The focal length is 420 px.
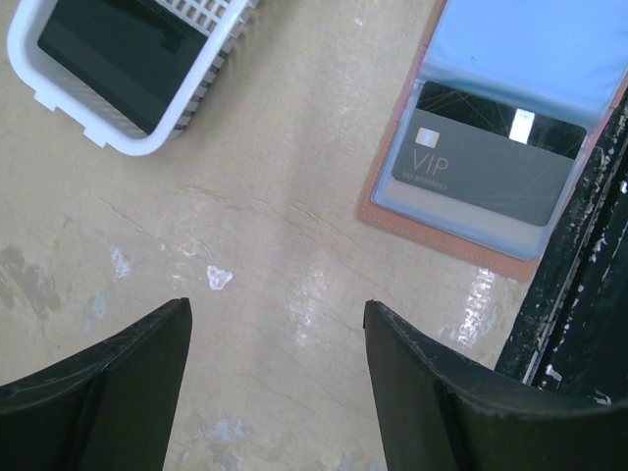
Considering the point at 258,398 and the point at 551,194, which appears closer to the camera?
the point at 551,194

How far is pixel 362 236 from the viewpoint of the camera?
0.831ft

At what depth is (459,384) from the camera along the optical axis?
77mm

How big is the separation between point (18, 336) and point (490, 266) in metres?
0.327

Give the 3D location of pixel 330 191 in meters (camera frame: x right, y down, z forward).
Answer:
(0.009, -0.026, 0.252)

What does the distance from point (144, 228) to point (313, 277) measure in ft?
0.376

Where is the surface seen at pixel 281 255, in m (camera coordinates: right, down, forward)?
(-0.021, 0.013, 0.262)

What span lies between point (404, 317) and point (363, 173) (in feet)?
0.297

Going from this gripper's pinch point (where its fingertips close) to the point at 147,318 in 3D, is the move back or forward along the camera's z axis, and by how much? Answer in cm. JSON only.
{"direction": "back", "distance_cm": 3.0}

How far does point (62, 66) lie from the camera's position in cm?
22.8

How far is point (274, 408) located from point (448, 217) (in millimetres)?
167

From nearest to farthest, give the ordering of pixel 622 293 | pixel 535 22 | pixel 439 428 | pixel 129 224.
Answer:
1. pixel 439 428
2. pixel 535 22
3. pixel 622 293
4. pixel 129 224

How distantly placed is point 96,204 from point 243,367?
145mm

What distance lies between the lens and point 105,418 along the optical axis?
7.8 cm

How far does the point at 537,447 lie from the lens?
48mm

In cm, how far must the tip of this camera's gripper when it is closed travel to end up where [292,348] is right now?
13.2

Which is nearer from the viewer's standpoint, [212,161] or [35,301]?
[212,161]

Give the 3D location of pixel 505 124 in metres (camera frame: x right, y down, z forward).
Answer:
(0.100, -0.058, 0.223)

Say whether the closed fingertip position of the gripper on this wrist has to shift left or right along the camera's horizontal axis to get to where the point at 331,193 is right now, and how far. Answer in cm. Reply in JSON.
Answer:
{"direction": "right", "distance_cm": 2.4}

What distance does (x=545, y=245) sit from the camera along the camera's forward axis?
0.754 ft

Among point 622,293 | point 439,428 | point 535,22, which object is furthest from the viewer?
point 622,293

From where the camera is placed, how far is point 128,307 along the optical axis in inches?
11.08

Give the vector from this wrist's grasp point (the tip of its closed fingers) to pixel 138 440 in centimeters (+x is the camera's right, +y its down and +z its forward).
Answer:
(-2.7, 2.2, -5.3)

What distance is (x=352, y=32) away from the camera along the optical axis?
23.6 cm

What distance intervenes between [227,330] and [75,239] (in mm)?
121

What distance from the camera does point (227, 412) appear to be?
28.4cm

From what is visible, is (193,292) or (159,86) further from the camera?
(193,292)
